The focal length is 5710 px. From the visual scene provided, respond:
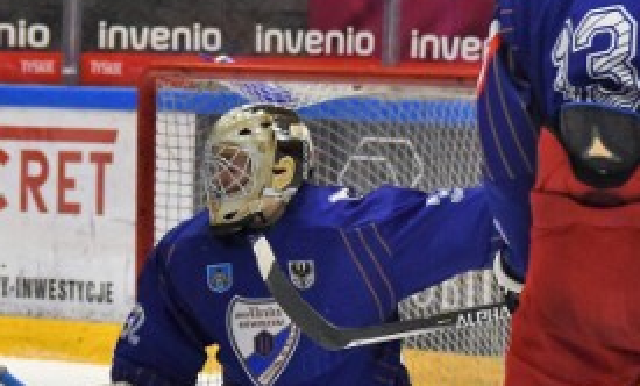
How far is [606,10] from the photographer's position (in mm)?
6141

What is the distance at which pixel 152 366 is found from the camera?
29.8ft

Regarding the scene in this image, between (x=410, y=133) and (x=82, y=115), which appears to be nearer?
(x=410, y=133)

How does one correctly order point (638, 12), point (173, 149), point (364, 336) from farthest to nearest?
point (173, 149) → point (364, 336) → point (638, 12)

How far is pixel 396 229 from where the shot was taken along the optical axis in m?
8.92

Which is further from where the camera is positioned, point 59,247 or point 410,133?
point 59,247

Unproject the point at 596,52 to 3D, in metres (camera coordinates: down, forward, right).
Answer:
(-0.15, 6.15, 0.30)

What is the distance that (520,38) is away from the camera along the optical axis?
6.38 meters

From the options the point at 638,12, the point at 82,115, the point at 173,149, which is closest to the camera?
the point at 638,12

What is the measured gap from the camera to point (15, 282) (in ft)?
51.2

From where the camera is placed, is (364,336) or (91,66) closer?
(364,336)

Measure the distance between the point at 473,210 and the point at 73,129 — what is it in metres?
6.68

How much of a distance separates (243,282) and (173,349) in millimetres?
156

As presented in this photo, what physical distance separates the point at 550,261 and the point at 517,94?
0.86 ft

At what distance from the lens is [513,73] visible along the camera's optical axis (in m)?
6.42

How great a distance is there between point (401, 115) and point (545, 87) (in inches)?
182

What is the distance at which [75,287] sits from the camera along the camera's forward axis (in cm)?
1535

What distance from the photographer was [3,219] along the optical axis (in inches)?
616

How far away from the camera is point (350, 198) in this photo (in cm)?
910

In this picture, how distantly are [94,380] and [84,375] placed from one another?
0.16 meters

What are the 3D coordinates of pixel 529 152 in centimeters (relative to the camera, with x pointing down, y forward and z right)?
(-5, 642, 24)

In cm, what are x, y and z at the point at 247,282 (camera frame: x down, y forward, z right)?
(14, 908, -11)

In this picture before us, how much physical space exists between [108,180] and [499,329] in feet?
18.1
